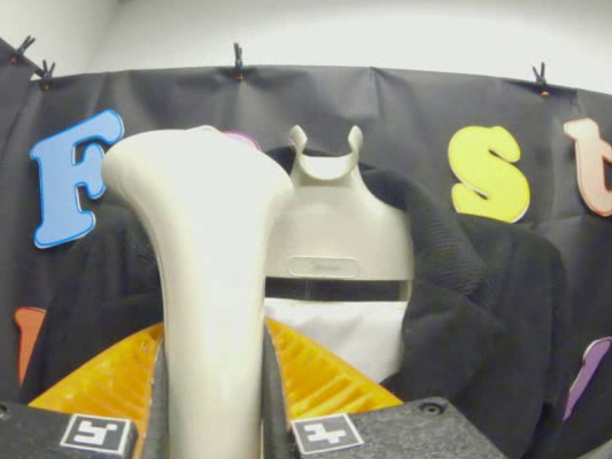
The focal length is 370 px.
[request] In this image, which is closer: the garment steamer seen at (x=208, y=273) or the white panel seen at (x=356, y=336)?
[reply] the garment steamer
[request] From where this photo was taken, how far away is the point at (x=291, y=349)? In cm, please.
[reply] 12.8 cm
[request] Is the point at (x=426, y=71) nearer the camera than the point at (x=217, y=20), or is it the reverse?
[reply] the point at (x=426, y=71)
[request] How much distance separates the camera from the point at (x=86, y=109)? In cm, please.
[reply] 79.4 cm
